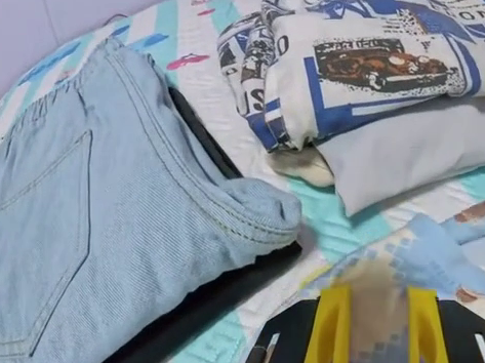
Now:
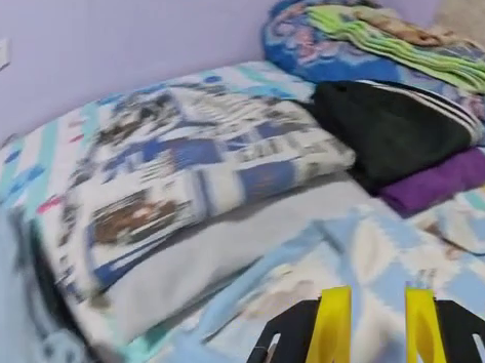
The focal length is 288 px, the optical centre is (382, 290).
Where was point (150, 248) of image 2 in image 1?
[402, 105]
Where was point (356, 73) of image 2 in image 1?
out of view
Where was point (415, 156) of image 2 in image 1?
out of view
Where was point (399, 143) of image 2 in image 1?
out of view
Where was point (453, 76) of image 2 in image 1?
out of view
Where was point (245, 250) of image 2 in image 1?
out of view
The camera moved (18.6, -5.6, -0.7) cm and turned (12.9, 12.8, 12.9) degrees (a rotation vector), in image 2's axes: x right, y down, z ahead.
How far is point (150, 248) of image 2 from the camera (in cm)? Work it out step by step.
Match in image 1: (402, 105)
Lens distortion: too large to triangulate
Depth by eye: about 25.0 cm
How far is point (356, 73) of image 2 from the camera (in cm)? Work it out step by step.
Match in image 1: out of view, so can't triangulate
Depth by eye: about 85.0 cm
